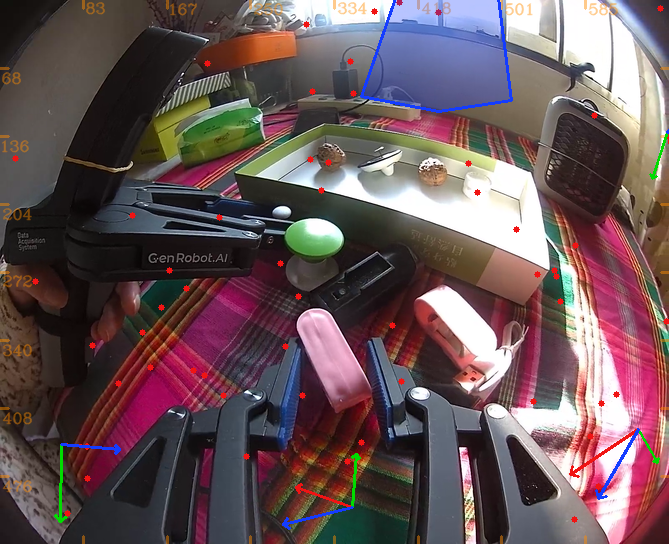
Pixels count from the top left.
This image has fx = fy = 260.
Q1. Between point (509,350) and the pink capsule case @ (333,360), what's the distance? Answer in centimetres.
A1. 9.1 centimeters.

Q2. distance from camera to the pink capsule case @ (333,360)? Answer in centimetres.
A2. 10.3 centimeters.

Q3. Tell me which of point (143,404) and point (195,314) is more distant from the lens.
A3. Point (195,314).

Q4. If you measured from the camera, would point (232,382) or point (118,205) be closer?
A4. Point (118,205).

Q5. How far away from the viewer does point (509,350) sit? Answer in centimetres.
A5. 10.6 centimeters.

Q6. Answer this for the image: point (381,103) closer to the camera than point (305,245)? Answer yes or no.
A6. No.

